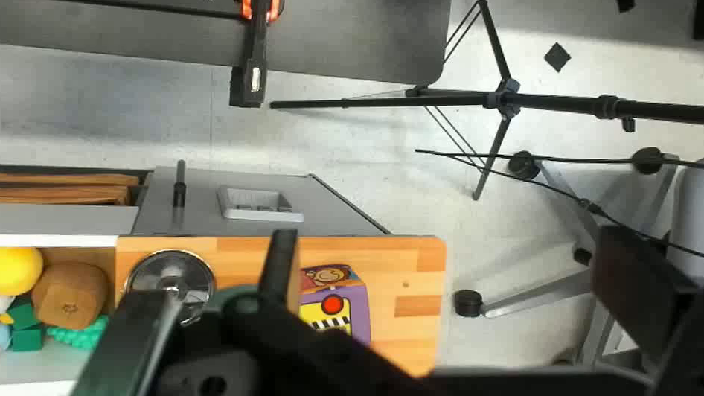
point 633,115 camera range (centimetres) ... 60.8
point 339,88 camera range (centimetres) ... 118.3
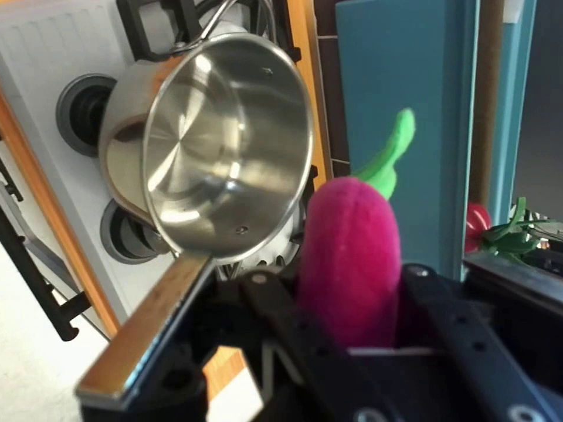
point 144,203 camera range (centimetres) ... 21.9
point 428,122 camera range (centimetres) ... 33.6
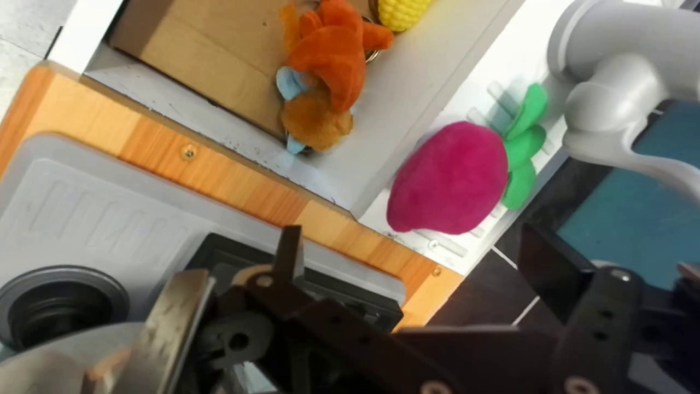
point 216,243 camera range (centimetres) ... 17.8
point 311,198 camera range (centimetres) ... 21.2
